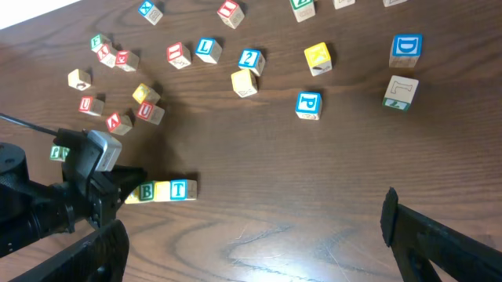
> find the forward offset of the yellow block at pixel <316, 53> from the fingertips along the tool axis
1. 6.1 inches
2. 11.8 inches
2
> How far do the fingertips need to slide left or right to match up with the yellow block at pixel <316, 53>?
1. left 3.6 inches
2. right 3.6 inches
2
> Looking at the image, does the red-lettered cube at pixel <178, 52> sit to the right of the end effector?
1. No
2. Yes
1
> How much more must the gripper move forward for its fingers to be level with the red-lettered cube at pixel <178, 52>?
1. 23.5 inches
2. 6.9 inches
3. 10.3 inches
4. 15.6 inches
4
